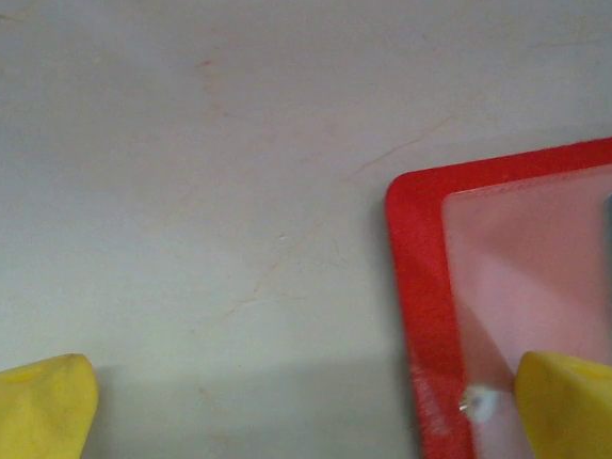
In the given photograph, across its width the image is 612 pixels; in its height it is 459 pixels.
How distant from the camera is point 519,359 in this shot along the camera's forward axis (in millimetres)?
101

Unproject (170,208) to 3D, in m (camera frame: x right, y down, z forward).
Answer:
(-0.033, -0.005, 0.100)

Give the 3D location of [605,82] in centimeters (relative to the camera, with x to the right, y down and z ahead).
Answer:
(7.0, -3.5, 9.8)

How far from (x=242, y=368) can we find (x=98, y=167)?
0.06m

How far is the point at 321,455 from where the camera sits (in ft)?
0.33

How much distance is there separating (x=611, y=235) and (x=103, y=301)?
0.398 feet

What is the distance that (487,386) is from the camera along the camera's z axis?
0.10 meters

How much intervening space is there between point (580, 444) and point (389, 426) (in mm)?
40

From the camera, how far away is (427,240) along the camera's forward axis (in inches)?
3.80

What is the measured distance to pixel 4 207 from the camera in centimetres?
10.1

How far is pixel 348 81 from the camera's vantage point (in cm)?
9.9

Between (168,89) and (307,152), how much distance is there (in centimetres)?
3.7

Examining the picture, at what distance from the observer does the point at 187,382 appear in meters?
0.10

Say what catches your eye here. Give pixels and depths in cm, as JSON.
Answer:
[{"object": "pale dot clasp", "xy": [478, 401], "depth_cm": 10.1}]

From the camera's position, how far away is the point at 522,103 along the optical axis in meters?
0.10
